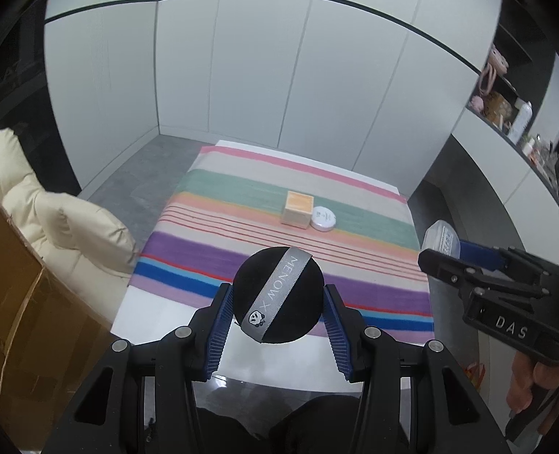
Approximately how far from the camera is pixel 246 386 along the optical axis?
0.586 m

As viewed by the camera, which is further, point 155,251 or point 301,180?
point 301,180

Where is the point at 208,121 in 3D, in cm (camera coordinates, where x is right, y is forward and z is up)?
(-44.7, 125.6, 67.3)

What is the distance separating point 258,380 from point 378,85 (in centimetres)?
121.3

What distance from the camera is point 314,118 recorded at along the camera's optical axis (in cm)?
110.4

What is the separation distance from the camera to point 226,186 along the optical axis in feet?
1.533

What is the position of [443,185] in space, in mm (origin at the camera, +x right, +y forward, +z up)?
(1526, 1642, 394)

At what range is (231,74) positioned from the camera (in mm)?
996

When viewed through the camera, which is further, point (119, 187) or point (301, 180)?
point (119, 187)

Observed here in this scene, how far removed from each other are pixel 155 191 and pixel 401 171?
140.3 centimetres

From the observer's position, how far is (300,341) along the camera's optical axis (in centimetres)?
29.4

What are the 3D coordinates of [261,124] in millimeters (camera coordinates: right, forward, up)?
(-101, 1207, 598)

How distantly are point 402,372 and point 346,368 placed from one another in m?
0.022

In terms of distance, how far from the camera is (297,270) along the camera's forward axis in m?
0.119

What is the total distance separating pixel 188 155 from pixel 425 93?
4.576 ft

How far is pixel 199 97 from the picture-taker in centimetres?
113.4

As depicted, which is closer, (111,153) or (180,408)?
(180,408)

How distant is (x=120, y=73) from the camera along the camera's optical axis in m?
0.760

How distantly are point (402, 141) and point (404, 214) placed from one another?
29.77 inches

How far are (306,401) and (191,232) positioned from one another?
0.662m

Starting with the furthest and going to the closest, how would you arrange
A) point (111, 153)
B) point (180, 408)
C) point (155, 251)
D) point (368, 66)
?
point (111, 153)
point (368, 66)
point (155, 251)
point (180, 408)

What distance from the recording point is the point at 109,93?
0.769 m

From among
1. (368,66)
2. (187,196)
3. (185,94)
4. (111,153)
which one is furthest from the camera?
(185,94)
